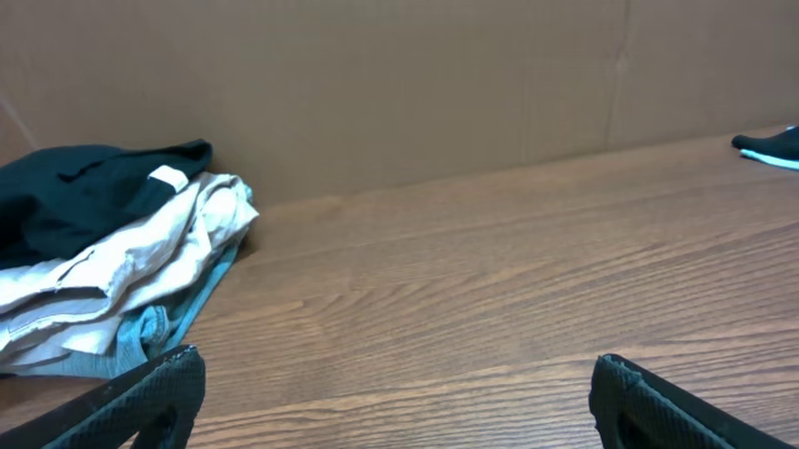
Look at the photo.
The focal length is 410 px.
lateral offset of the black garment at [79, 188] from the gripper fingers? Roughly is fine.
Left by 11 inches.
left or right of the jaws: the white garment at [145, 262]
Left.
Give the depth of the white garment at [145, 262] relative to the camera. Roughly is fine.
14 inches.
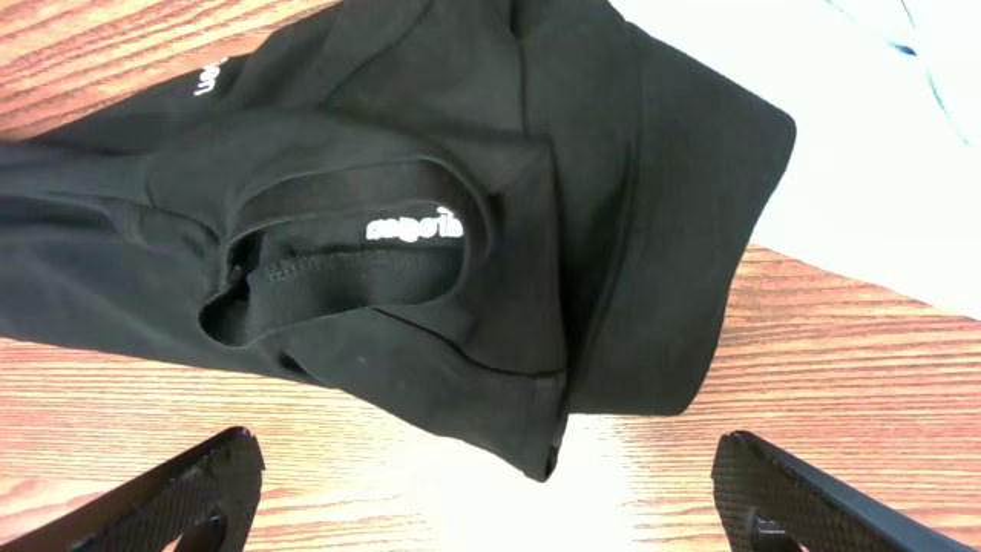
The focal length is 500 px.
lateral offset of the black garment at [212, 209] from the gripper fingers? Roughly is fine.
Left by 5 inches.
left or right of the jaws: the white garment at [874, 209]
Right.
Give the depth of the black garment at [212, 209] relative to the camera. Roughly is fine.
9 inches.
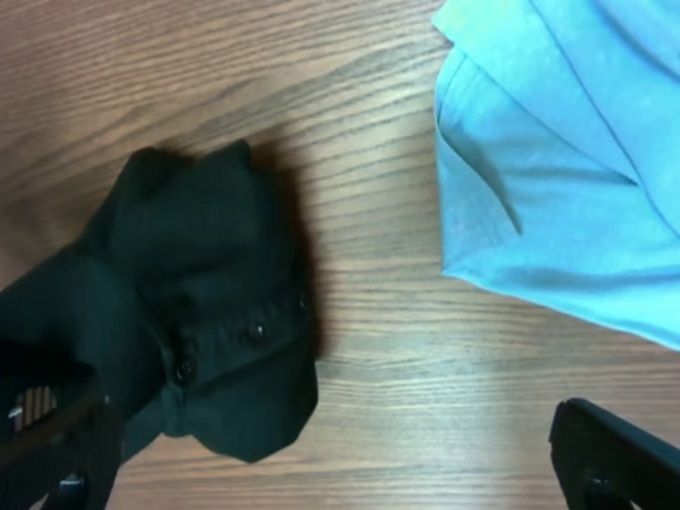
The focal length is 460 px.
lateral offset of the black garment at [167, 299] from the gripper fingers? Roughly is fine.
Left by 4 inches.
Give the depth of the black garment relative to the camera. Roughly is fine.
11 inches.
